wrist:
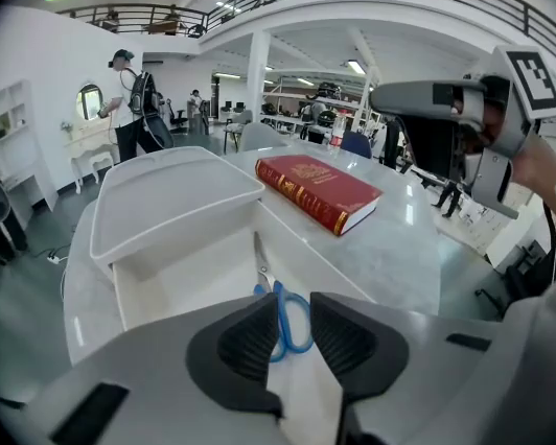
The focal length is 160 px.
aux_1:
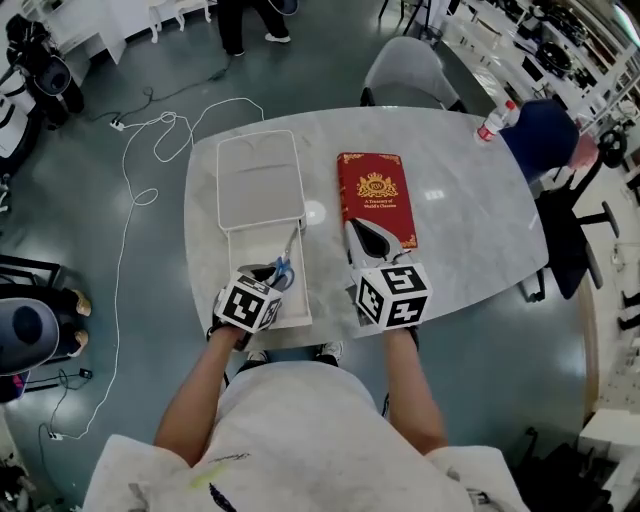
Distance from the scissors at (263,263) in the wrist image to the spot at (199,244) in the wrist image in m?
approx. 0.080 metres
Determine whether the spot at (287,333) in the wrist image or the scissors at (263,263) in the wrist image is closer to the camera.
the spot at (287,333) in the wrist image
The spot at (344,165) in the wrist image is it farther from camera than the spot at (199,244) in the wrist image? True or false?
true
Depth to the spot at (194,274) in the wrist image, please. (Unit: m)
approx. 0.171 metres
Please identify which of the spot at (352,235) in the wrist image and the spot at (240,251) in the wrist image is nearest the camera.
the spot at (240,251) in the wrist image
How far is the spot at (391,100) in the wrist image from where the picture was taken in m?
approx. 0.099 metres
